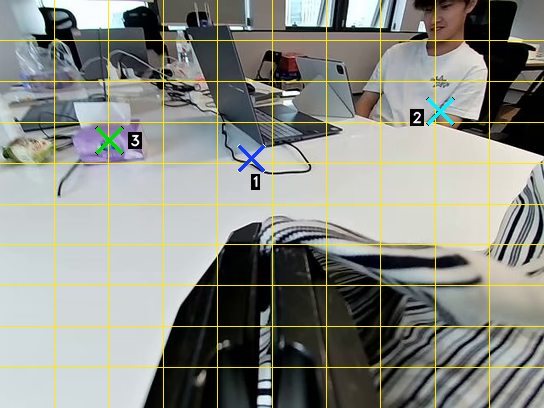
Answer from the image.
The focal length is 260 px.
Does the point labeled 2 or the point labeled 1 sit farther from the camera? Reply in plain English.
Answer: The point labeled 2 is further.
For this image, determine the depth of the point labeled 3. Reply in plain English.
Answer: Depth: 530 millimeters.
